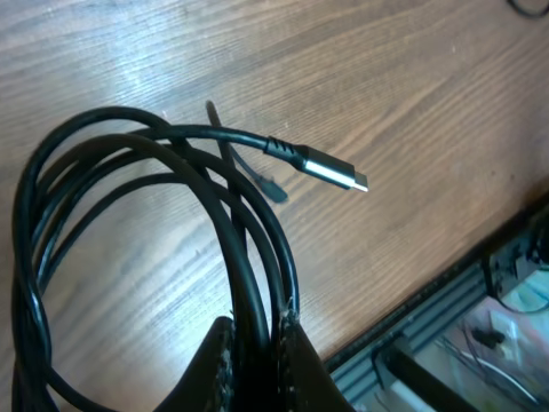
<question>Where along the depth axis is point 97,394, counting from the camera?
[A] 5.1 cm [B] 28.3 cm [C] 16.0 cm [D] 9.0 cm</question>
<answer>B</answer>
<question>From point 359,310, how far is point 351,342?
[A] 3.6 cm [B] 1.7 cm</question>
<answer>A</answer>
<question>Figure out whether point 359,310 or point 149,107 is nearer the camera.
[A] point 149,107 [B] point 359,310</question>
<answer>A</answer>
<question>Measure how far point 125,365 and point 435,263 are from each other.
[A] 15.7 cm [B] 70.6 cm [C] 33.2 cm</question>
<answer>C</answer>
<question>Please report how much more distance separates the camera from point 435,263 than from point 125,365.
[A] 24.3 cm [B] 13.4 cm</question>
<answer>B</answer>
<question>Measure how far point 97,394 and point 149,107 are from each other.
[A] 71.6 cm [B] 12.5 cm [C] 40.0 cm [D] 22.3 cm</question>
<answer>D</answer>
